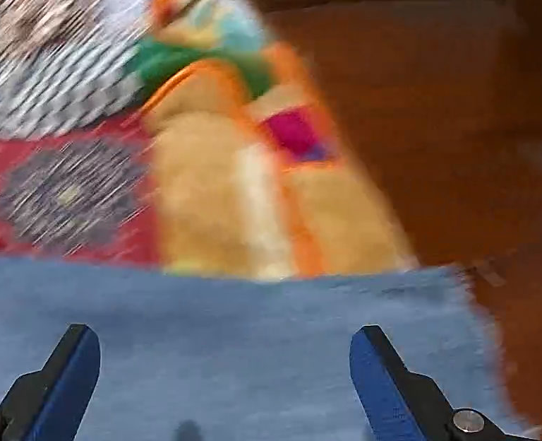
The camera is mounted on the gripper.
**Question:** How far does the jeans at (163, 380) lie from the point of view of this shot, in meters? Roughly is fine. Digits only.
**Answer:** 0.19

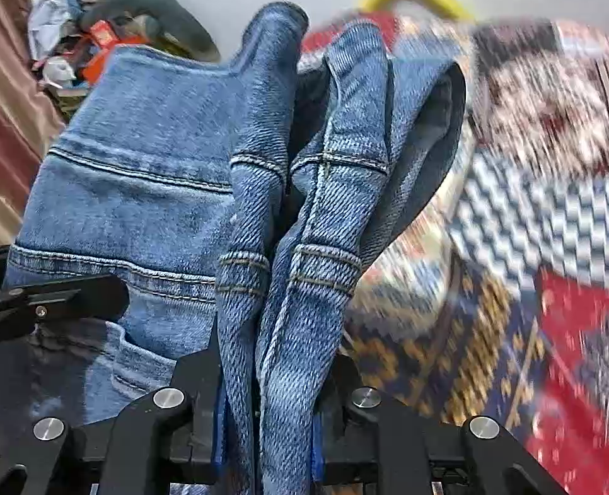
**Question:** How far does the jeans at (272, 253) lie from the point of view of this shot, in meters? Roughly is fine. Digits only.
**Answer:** 0.10

